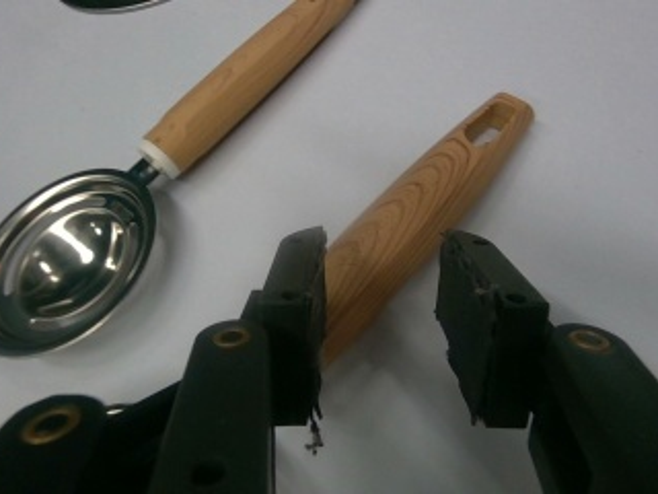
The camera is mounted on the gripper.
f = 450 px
Input: distance from the spot at (75, 291) to the spot at (21, 217)? (in centimetres) Answer in a sentence.
Output: The distance from the spot at (75, 291) to the spot at (21, 217) is 4.3 centimeters.
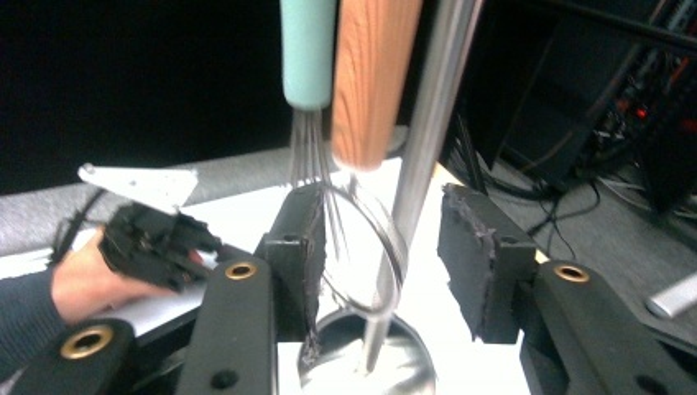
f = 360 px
Input: distance from the spot at (51, 88) to the spot at (364, 91)? (in centimetres) Answer in a sentence.
Output: The distance from the spot at (51, 88) to the spot at (364, 91) is 129.1 centimeters.
